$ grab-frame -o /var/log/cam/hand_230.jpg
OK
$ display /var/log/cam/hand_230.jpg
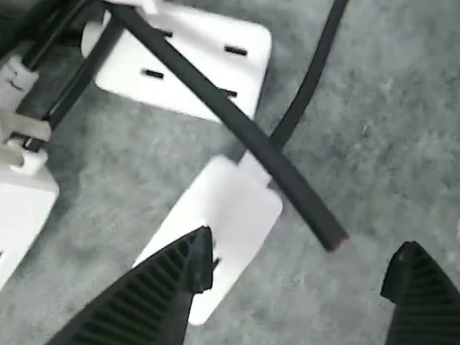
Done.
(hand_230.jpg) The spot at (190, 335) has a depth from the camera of 6.1 in.
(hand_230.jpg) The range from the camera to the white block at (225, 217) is 5.2 in.
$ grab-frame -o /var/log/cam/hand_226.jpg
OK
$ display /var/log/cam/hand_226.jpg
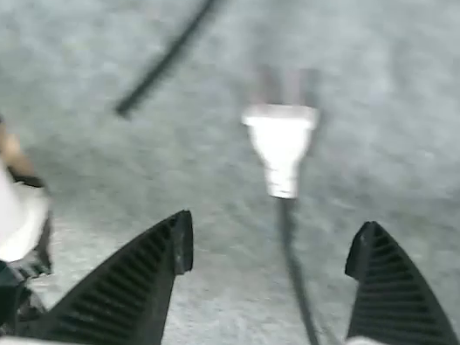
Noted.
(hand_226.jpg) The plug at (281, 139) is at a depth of 6.0 in.
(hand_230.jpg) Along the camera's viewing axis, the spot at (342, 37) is 5.4 in out.
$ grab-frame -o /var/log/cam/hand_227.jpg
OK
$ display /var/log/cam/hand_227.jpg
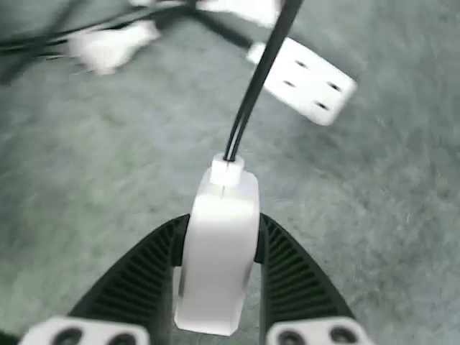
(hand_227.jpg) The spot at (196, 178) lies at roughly 8.4 in from the camera.
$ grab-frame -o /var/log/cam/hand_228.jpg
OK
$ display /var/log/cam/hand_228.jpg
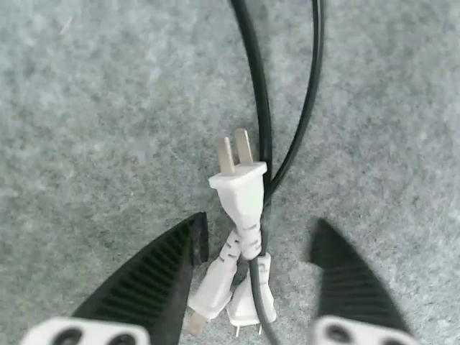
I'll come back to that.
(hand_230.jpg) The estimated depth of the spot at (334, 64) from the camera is 5.5 in.
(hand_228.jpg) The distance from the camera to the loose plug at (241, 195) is 4.8 in.
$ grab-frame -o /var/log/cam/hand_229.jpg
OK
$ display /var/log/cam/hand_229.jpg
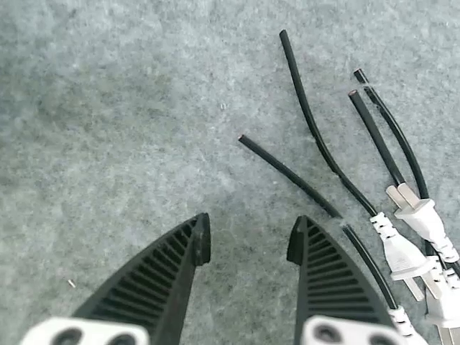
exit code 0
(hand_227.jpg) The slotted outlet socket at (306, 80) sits 7.7 in from the camera.
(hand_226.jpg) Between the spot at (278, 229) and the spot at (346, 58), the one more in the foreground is the spot at (346, 58).
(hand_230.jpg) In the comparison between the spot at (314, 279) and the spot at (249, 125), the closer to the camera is the spot at (249, 125).
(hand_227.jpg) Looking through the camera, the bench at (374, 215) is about 8.8 in away.
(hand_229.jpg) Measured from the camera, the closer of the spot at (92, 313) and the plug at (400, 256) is the spot at (92, 313).
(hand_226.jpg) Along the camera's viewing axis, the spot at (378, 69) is 5.4 in out.
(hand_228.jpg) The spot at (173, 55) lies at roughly 4.7 in from the camera.
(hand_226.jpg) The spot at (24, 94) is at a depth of 7.5 in.
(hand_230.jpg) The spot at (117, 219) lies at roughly 5.8 in from the camera.
